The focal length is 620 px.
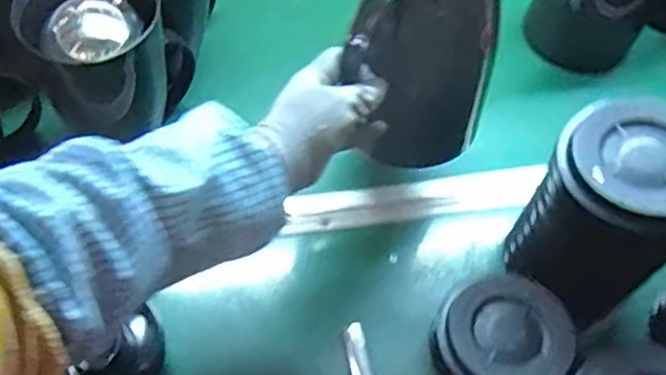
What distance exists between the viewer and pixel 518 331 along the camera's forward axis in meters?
0.570

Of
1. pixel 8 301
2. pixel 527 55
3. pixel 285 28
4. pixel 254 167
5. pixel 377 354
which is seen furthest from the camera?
pixel 285 28

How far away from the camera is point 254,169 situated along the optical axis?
0.421m

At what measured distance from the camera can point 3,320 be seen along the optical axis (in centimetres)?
28.8

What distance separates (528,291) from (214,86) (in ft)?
2.063

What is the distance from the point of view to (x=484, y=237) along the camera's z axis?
67.9cm

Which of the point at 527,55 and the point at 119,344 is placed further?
the point at 527,55

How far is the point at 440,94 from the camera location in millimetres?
568

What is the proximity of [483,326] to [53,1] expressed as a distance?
49.3 centimetres

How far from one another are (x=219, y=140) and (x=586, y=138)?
0.299m

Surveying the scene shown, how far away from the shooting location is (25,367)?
0.307 m

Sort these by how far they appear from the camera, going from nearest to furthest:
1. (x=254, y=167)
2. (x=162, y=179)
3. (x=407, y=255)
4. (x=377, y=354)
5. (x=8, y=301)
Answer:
(x=8, y=301)
(x=162, y=179)
(x=254, y=167)
(x=377, y=354)
(x=407, y=255)

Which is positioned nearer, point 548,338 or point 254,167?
point 254,167

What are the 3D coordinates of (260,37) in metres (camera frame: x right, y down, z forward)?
(-0.122, -0.238, 1.024)

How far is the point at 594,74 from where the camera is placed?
852 mm

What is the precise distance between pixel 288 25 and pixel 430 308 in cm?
58.5

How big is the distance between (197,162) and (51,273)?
11.9 centimetres

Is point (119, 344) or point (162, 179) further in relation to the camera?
point (119, 344)

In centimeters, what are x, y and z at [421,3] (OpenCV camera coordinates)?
(6.5, -14.1, 51.7)

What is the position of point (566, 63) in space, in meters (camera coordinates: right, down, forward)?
(0.290, -0.152, 0.857)

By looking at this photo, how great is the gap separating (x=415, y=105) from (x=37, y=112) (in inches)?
16.46

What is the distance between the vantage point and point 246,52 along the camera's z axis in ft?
3.358

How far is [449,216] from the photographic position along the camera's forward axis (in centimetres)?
68.6
